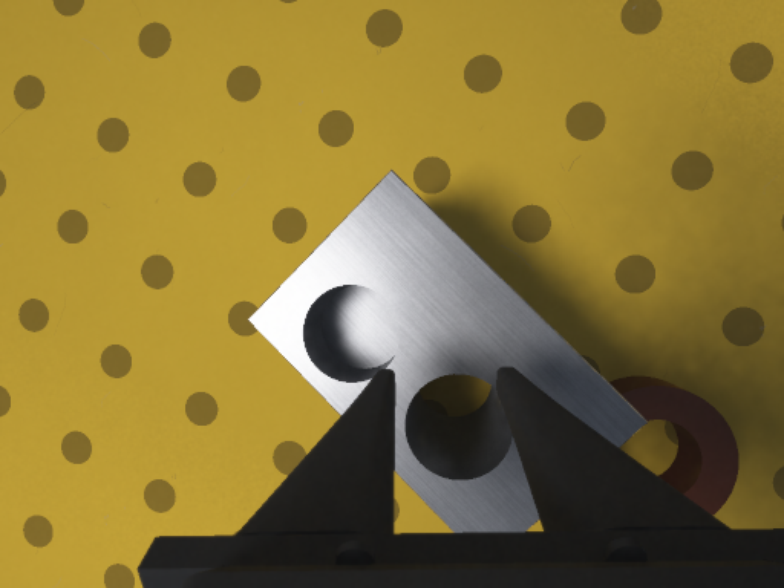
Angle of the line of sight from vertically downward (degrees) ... 7°
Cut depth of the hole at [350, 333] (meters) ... 0.023 m
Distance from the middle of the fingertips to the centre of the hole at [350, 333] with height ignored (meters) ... 0.031 m
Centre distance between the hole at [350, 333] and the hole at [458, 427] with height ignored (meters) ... 0.044 m
